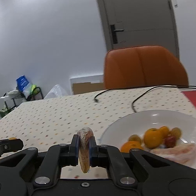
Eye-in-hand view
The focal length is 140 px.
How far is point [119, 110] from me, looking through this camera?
16.6 in

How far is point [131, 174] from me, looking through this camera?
2.4 in

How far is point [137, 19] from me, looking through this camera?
58.2 in

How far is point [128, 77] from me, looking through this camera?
26.9 in

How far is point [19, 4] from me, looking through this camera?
60.5 in

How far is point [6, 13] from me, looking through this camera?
63.0 in

